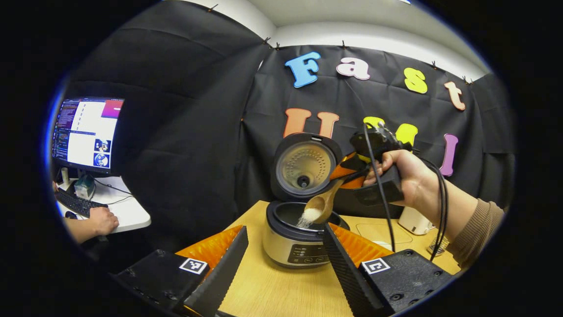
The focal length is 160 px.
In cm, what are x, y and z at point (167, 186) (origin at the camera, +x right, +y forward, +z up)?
(-62.3, 67.4, -16.4)

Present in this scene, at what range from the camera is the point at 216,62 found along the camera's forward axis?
69.3 cm

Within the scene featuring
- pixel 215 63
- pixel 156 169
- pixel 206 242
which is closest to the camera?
pixel 206 242

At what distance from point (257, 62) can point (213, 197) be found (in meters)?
1.073

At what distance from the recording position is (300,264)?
278mm

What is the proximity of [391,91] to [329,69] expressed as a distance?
42.1 centimetres

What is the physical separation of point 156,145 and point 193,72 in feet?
1.583

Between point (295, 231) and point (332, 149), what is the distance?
0.913 ft

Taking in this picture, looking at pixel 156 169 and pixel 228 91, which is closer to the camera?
pixel 156 169

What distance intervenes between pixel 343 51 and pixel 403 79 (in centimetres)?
46.7

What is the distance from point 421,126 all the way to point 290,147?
0.770 meters

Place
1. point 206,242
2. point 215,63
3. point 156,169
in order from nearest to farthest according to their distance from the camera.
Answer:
point 206,242, point 156,169, point 215,63

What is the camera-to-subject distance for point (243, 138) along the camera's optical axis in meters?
0.914

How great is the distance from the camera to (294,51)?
0.900 metres

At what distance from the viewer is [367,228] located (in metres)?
0.579

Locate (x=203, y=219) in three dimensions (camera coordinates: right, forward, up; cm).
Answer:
(-48.2, 80.3, -41.8)

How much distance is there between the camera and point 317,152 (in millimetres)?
452

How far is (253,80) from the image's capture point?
93.6cm

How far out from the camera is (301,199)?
1.588ft

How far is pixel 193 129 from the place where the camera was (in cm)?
73.9

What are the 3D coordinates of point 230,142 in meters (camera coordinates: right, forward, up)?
(-0.303, 0.890, 0.110)

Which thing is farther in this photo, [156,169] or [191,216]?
[191,216]

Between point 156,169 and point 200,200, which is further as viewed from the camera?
point 200,200
